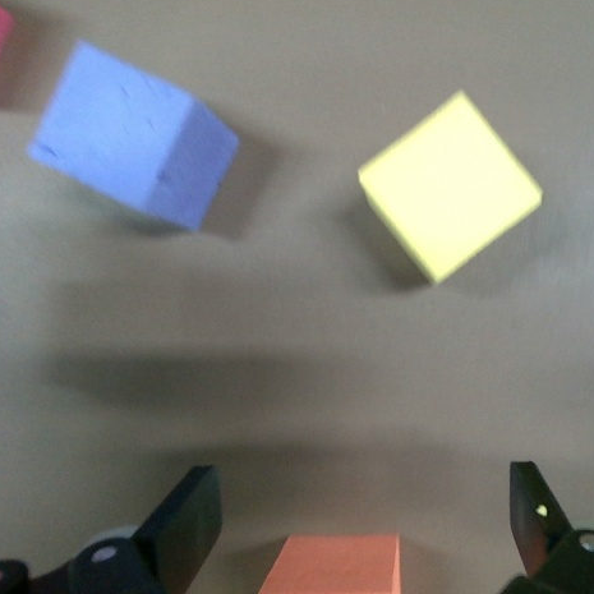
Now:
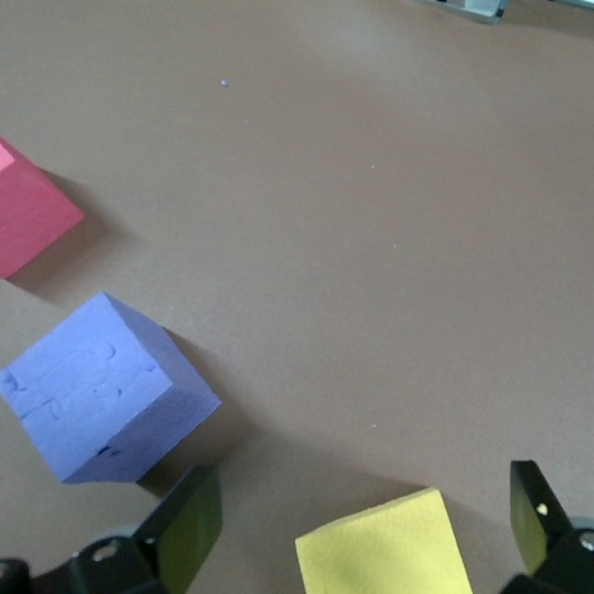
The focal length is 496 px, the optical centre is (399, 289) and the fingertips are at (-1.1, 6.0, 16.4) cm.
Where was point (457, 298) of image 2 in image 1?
out of view
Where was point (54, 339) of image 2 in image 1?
[64, 100]
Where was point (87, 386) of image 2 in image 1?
[119, 130]
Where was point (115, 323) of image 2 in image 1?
[112, 67]
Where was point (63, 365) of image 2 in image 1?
[87, 121]
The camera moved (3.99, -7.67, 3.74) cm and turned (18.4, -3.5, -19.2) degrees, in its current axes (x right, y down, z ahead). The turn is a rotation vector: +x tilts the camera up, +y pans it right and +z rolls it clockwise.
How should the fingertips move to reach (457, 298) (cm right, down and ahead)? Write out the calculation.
Same point in image 1: out of view, so can't triangulate
Depth ≈ 28.6 cm
Right of the camera = (x − centre x) × depth / focal length = (457 − 399) × 28.6 / 496 = 3.3 cm
Down from the camera = (y − centre y) × depth / focal length = (298 − 289) × 28.6 / 496 = 0.5 cm
Offset = (right, down, depth) − fingertips = (3.3, 0.5, 28.6) − (-1.1, 6.0, 16.4) = (4.4, -5.5, 12.2) cm
Between the fingers? no
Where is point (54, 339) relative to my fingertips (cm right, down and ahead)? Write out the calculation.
Same point in image 1: (64, 100)
Lens distortion: small
With the camera's turn undone = (64, 100) rotated by (-18.4, 3.5, 19.2) degrees = (179, 187)
Shift in y = 187 − 339 = -152 px
Pixels from centre = 187 − 289 = -102 px
Depth = (focal length × move down − pixels from centre × move ahead) / shift = (496 × (-7.67) − (-102) × 3.74) / (-152) = (-3804.32 − (-381.48)) / (-152) = -3422.84 / (-152) = 22.5 cm
Right of the camera ≈ -15.8 cm
Down from the camera ≈ 2.3 cm
Offset = (right, down, depth) − fingertips = (-15.8, 2.3, 22.5) − (-1.1, 6.0, 16.4) = (-14.7, -3.7, 6.1) cm
Between the fingers? no
